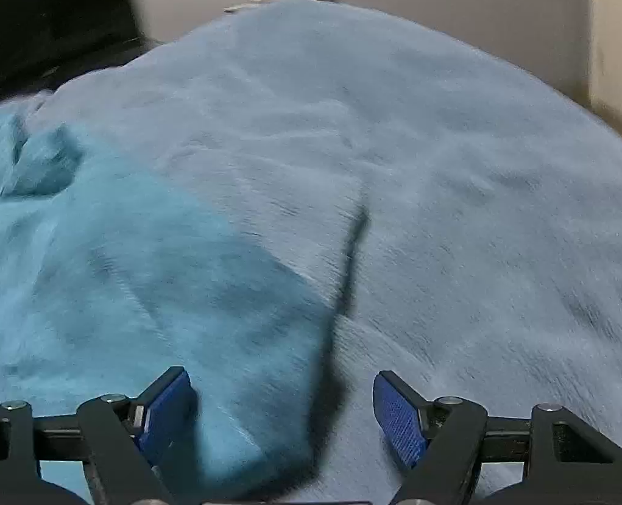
Question: Camera-wise, the spot at pixel (x=418, y=194) or the spot at pixel (x=394, y=44), which is closer?
Answer: the spot at pixel (x=418, y=194)

Question: Ranking the bed cover at (x=494, y=211) and the spot at pixel (x=41, y=4) by distance from the camera, which comes out farther? (Use 'not visible' if it's out of view.)
Answer: the spot at pixel (x=41, y=4)

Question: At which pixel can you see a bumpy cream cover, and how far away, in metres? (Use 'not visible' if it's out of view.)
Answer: not visible

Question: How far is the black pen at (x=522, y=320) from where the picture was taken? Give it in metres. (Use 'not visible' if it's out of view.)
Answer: not visible

